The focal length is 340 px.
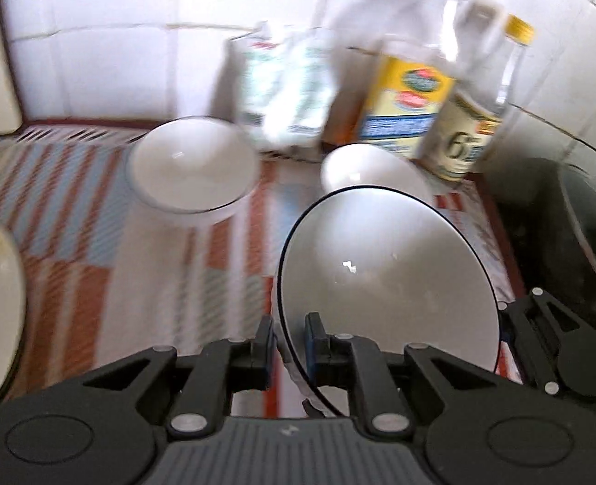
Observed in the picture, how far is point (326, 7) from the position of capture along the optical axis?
287 mm

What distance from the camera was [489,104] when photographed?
31.2 cm

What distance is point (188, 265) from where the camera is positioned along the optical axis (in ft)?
0.969

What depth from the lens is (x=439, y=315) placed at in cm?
17.2

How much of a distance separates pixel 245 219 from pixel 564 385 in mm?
297

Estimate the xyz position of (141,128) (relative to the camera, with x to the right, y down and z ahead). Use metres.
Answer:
(-0.192, -0.141, 0.377)

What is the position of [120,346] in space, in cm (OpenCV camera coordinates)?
(-14.2, 8.4, 24.2)

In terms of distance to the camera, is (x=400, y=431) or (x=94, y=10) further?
(x=94, y=10)

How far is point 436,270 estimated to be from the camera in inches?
6.94

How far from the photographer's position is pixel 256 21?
29.9 cm

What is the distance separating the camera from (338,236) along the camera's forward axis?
16.3 centimetres

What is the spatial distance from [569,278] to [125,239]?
499 mm

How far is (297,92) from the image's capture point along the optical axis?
0.341 metres

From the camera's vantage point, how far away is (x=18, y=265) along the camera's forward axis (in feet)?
0.663

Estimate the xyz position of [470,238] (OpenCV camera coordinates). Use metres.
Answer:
(0.217, -0.005, 0.397)

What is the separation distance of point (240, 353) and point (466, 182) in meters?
0.466

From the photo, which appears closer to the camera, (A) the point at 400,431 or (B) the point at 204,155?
(A) the point at 400,431

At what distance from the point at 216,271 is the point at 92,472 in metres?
0.262

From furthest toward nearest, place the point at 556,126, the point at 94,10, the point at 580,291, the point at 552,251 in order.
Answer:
the point at 556,126
the point at 552,251
the point at 580,291
the point at 94,10

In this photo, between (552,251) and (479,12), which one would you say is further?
(552,251)

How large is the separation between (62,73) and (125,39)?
0.332ft

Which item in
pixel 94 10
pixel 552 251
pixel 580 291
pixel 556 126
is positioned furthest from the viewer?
pixel 556 126

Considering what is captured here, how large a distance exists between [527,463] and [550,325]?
14.1 cm
